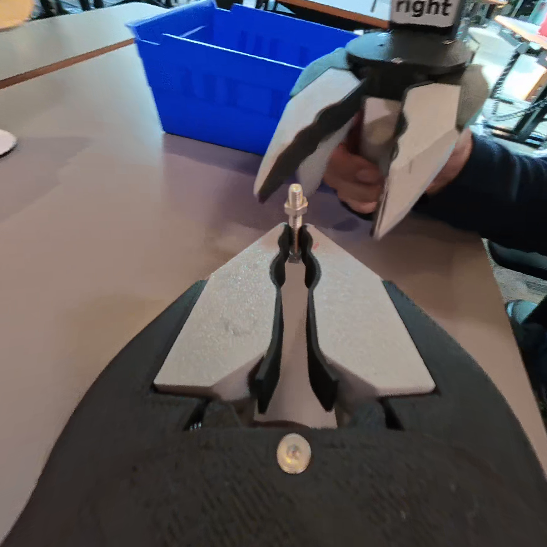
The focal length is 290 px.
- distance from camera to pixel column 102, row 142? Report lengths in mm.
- approximately 314 mm
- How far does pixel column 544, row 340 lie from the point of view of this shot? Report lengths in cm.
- approximately 39.4 cm
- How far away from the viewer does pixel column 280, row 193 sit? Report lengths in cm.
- approximately 29.5 cm
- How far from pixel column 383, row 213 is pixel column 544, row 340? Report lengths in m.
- approximately 0.472 m
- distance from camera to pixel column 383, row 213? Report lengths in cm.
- approximately 10.4 cm
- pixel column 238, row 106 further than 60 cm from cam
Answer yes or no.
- no
